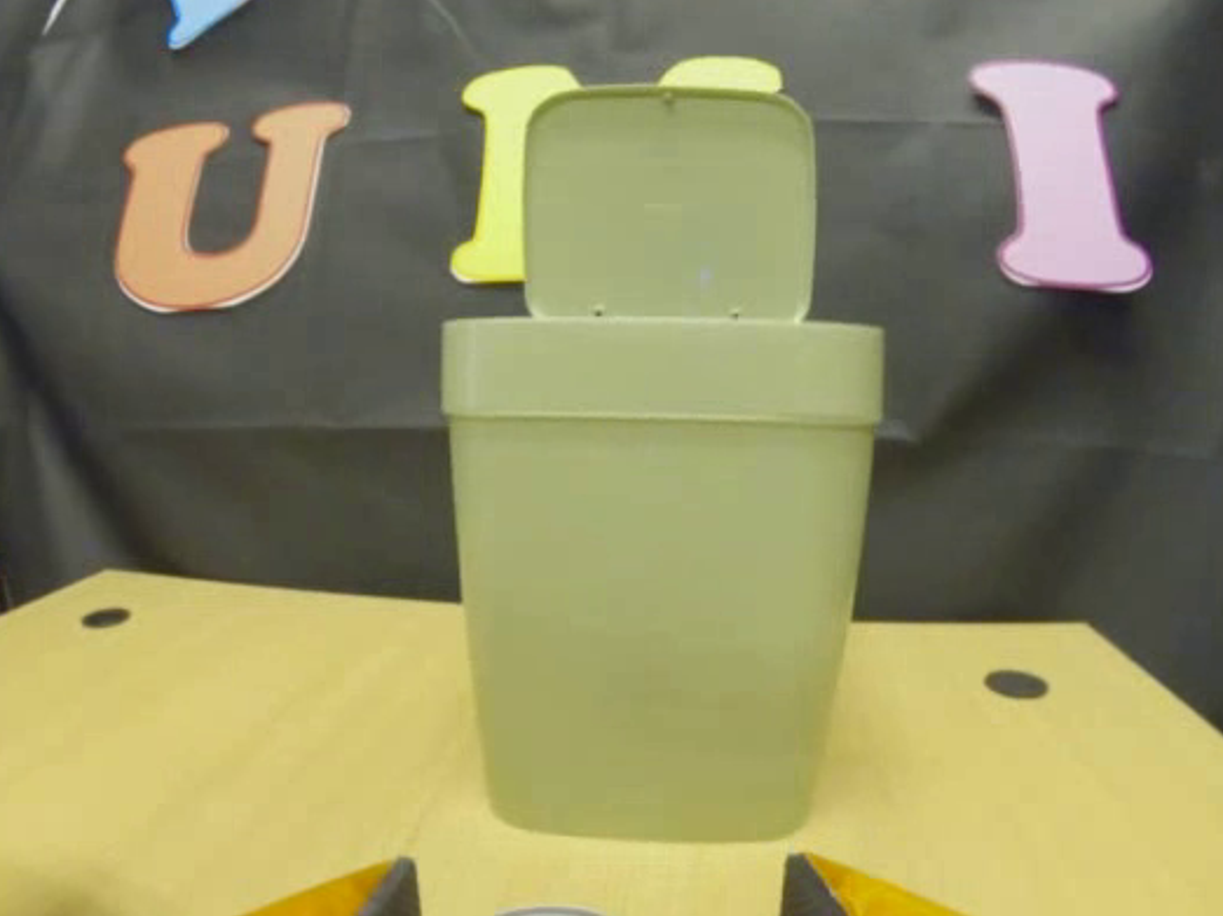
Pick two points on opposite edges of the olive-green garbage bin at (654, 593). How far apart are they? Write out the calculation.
Real size ~ 18.2 cm
Edges: (451, 463), (870, 463)
Size in the image = 870 - 451 = 419 px
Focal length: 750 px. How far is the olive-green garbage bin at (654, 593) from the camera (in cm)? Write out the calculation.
Depth = focal length * real size / size in the image = 750 * 18.2 / 419 = 32.6 cm
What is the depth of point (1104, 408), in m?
0.620
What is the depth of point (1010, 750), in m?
0.448
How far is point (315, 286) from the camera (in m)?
0.732
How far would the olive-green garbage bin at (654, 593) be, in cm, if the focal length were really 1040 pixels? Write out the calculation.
Depth = focal length * real size / size in the image = 1040 * 18.2 / 419 = 45.2 cm
